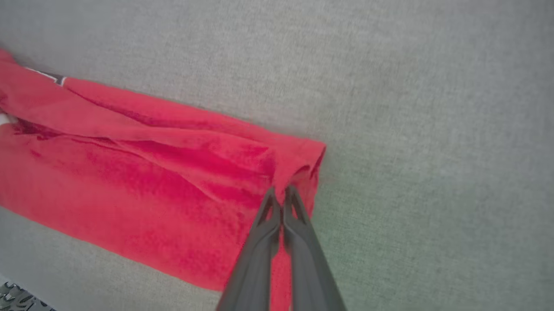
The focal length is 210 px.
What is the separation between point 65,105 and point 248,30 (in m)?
0.16

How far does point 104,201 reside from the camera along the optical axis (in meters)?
0.17

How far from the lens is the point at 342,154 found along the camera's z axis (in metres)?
0.15

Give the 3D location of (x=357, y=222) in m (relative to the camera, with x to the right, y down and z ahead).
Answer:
(0.055, 0.047, 0.147)

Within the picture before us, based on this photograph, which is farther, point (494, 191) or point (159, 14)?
point (159, 14)

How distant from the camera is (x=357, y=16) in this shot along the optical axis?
170 millimetres

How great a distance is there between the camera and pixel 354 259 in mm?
144

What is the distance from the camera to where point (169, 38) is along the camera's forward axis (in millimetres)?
183

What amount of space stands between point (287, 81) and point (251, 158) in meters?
0.07

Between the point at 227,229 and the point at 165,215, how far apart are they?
0.05 m

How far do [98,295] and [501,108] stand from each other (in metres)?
0.35

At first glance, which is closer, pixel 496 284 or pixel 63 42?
pixel 496 284

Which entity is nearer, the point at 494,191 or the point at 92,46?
the point at 494,191

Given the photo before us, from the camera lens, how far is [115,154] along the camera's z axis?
0.16 m

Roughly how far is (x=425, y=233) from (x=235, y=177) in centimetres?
13.1

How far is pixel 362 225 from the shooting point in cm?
14.6

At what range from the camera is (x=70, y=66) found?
0.19 m

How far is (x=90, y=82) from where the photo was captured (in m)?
0.18

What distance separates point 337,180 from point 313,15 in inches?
5.29

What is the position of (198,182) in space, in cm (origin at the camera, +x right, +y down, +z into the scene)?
(-5.4, 2.0, 14.8)

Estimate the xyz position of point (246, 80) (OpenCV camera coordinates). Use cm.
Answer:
(-2.4, -5.8, 17.0)
